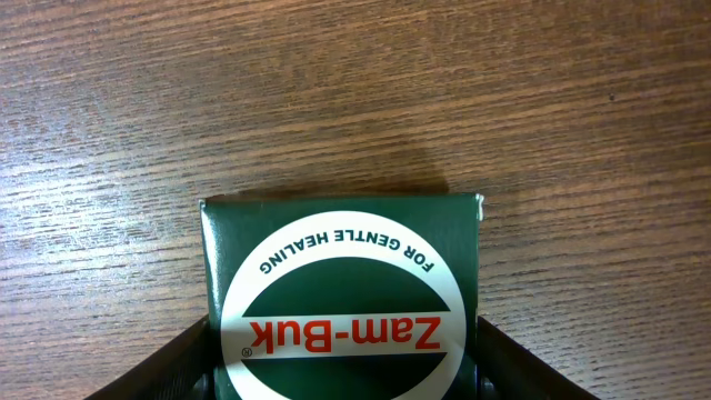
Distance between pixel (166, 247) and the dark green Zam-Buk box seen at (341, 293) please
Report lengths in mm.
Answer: I'd say 60 millimetres.
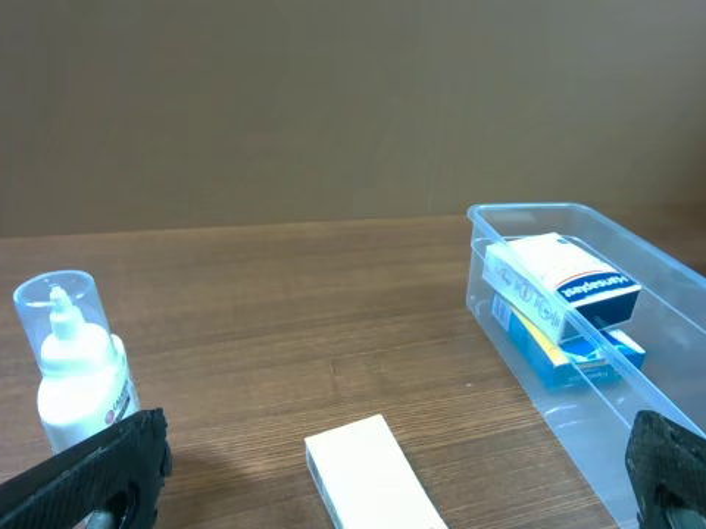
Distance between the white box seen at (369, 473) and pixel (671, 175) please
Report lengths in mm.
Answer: I'd say 719 millimetres.
